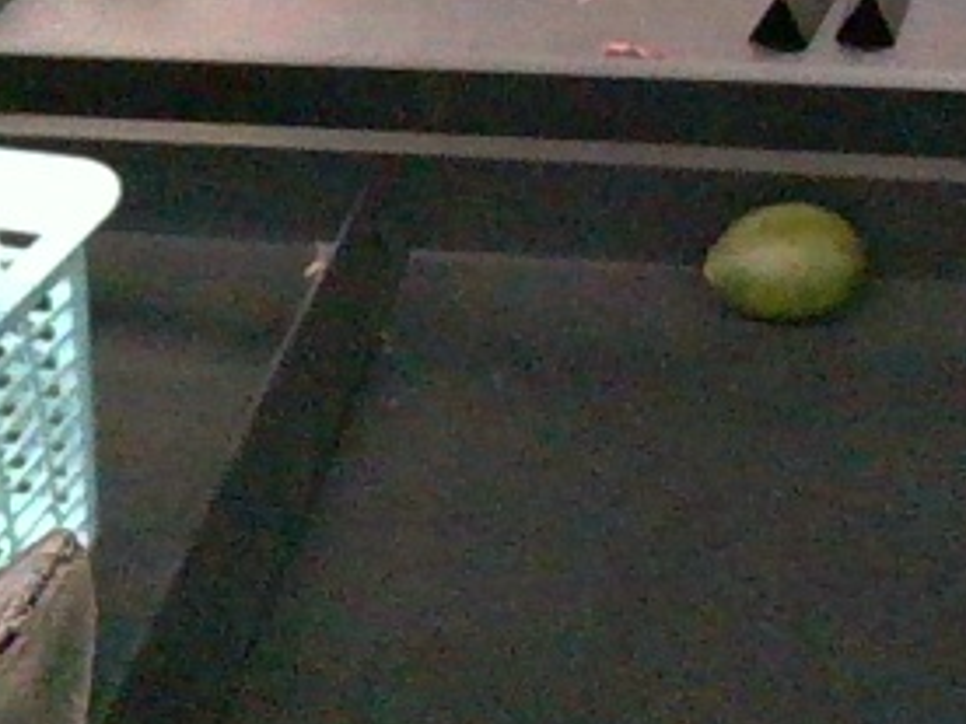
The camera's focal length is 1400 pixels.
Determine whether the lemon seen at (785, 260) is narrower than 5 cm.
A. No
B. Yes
A

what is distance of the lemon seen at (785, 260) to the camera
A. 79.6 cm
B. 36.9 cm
A

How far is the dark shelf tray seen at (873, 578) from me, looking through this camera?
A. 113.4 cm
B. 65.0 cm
B

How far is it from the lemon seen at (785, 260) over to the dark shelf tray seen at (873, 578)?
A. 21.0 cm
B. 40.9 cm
A

